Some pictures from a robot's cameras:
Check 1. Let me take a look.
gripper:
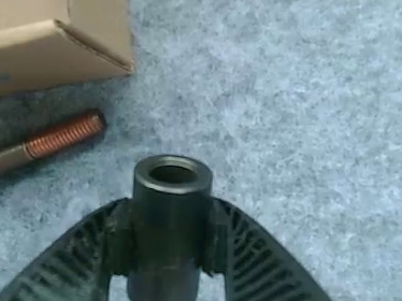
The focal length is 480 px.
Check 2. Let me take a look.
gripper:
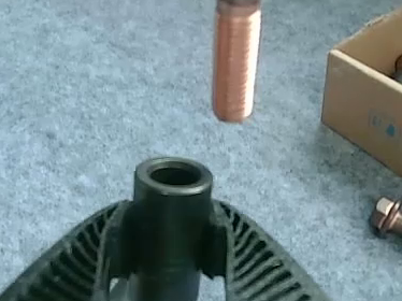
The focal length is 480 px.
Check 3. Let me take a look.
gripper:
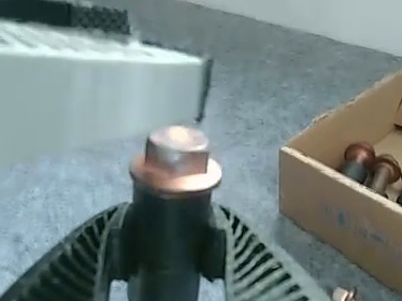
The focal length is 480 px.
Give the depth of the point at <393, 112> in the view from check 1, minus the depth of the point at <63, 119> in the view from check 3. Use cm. 7.6 cm
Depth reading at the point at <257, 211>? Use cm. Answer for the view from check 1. 16.2 cm
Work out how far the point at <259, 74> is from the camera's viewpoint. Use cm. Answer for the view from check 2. 32.8 cm
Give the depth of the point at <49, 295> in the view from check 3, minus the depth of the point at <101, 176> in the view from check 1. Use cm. -8.9 cm
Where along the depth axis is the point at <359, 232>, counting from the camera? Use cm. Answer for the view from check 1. 15.4 cm
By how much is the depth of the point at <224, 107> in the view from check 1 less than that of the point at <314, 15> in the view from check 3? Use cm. 36.3 cm
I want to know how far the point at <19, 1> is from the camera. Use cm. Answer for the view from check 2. 42.2 cm
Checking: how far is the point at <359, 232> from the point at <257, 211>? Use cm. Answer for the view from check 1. 3.2 cm
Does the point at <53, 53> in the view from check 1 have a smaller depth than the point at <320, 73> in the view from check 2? Yes
